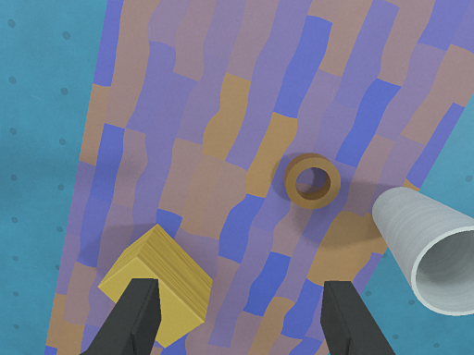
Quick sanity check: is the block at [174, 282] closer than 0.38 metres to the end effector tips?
yes
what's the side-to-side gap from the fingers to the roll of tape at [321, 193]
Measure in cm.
right by 7.6 centimetres
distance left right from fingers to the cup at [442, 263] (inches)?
right by 6.6 inches
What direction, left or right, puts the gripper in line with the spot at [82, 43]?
left
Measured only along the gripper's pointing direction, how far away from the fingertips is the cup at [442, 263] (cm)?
approx. 12.8 centimetres
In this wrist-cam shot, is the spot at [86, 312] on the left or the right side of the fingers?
left
